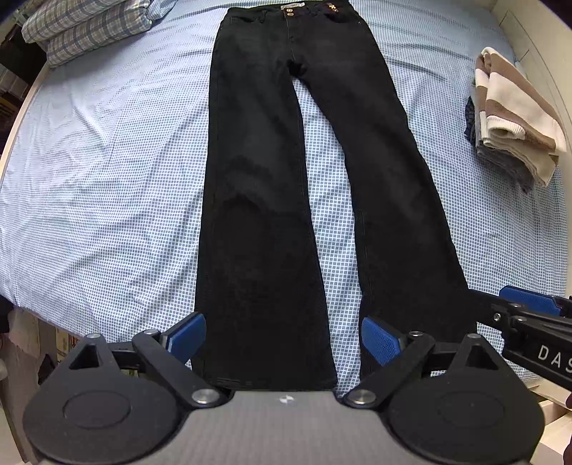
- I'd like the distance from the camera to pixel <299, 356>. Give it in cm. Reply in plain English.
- Pixel <299, 356> sits about 44.5 centimeters away.
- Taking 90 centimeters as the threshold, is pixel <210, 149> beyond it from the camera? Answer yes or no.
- no
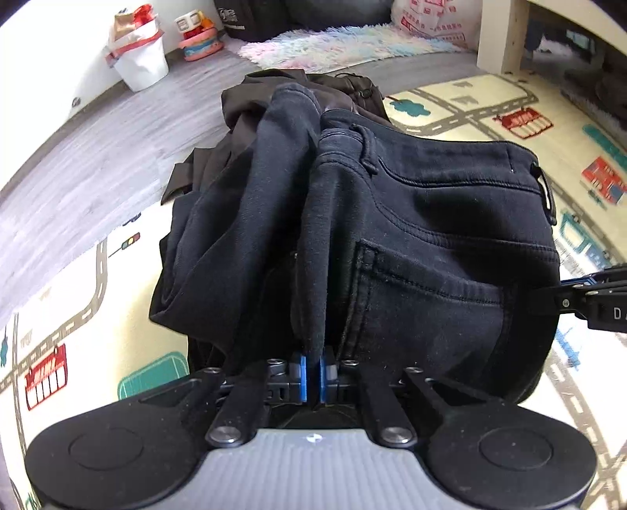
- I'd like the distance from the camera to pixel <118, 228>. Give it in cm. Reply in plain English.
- Pixel <118, 228> sits about 40.9 centimeters away.
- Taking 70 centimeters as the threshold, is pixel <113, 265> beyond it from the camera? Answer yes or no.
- no
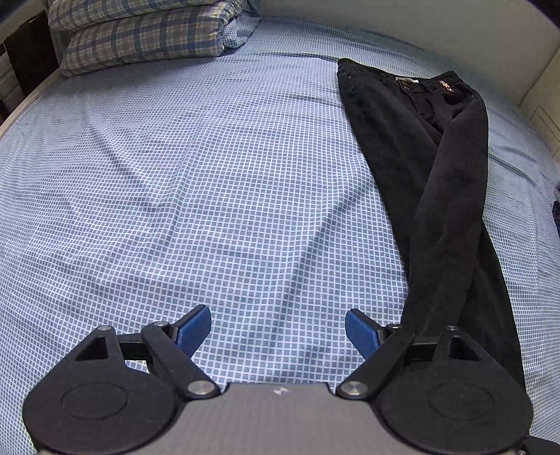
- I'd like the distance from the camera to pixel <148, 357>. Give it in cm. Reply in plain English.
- Pixel <148, 357> sits about 8.3 centimeters away.
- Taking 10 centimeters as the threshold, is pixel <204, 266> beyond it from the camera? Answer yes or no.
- yes
